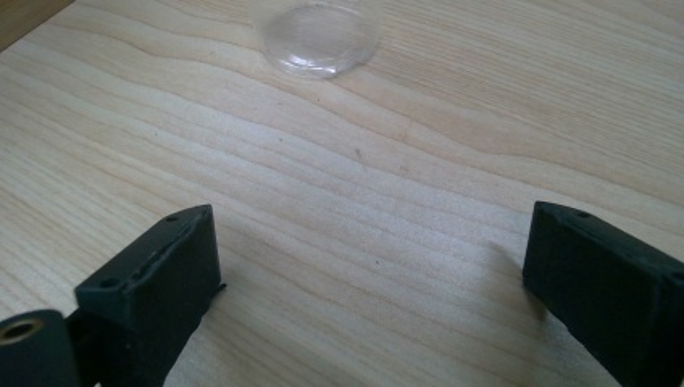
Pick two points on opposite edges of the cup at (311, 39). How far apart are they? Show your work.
True size ≈ 4.9 cm
Opposite edges: (260, 39), (378, 39)
Size in pixels = 378 - 260 = 118 px
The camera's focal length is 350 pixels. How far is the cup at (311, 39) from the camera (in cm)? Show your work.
Depth = focal length × true size / size in pixels = 350 × 4.9 / 118 = 14.5 cm
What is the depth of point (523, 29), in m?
0.150
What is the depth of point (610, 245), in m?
0.063
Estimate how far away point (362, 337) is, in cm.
9.3
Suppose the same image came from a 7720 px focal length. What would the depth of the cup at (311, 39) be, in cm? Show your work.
Depth = focal length × true size / size in pixels = 7720 × 4.9 / 118 = 320.6 cm
